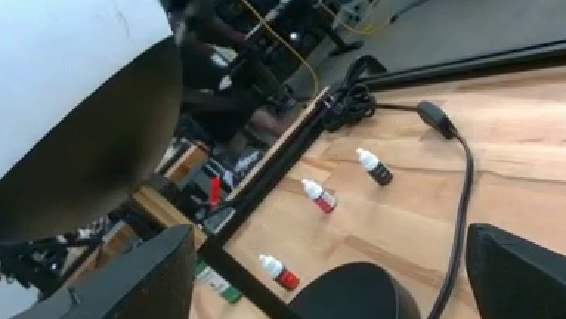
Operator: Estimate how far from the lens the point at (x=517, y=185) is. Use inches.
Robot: Its depth is about 14.1 inches.
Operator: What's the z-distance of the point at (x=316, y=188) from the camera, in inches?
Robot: It's about 22.8 inches away.
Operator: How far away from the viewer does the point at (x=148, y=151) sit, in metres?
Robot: The camera is 0.286 metres from the point at (x=148, y=151).
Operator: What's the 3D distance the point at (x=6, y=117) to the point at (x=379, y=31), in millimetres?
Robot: Straight line: 4926 millimetres.
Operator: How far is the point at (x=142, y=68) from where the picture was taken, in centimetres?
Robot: Estimated at 25.9 centimetres.
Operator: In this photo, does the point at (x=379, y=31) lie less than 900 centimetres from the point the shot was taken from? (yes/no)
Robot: Yes
